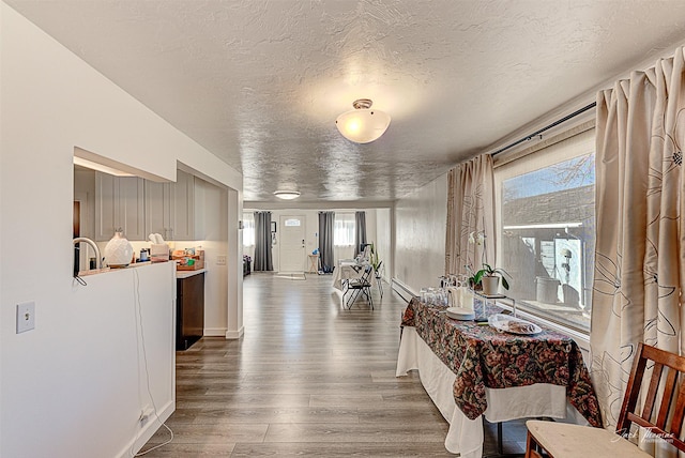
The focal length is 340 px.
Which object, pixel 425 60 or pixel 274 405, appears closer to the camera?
pixel 425 60

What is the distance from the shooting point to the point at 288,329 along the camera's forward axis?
16.2ft

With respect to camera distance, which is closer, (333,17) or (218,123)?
(333,17)

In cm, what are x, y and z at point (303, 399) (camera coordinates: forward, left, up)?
(281, 33, -142)

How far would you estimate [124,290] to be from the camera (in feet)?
6.73

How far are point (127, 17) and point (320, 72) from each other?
0.83 m

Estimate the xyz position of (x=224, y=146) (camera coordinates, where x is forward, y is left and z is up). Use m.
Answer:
(3.17, 1.11, 0.78)

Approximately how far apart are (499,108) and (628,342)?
155 cm

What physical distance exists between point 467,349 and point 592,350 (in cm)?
68

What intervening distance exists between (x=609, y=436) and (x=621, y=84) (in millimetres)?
1693

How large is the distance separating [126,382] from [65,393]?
1.76 ft

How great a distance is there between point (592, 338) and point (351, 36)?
2031 mm

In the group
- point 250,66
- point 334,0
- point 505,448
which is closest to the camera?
point 334,0

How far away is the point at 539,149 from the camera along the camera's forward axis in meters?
2.55

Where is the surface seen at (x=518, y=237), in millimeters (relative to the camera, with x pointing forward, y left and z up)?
(3064, -1597, -73)

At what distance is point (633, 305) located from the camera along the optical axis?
5.30 feet

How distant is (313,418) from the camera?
2.53 metres

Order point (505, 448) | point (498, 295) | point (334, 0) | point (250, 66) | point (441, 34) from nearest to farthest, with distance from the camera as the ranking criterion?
point (334, 0) < point (441, 34) < point (250, 66) < point (505, 448) < point (498, 295)

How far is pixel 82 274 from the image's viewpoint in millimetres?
1752

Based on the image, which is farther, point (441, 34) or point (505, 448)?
point (505, 448)

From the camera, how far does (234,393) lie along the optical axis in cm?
294

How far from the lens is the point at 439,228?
16.6ft

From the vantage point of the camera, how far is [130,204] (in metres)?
4.18
